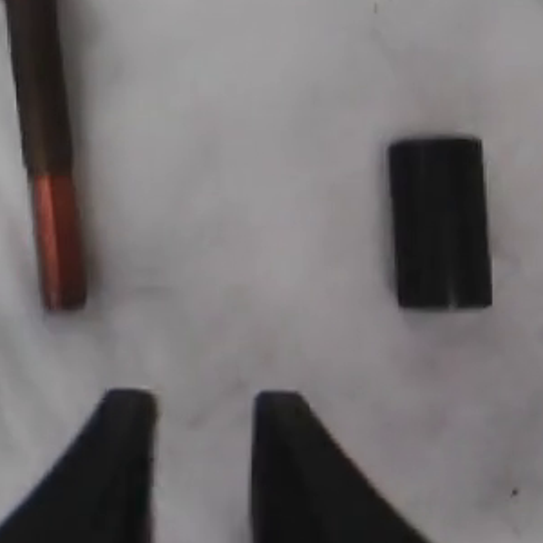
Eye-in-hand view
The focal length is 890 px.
| length estimate for the black sleeve | 32 mm |
| the black sleeve depth | 169 mm |
| the rusty bolt depth estimate | 169 mm |
| required jaw opening for the black sleeve | 17 mm |
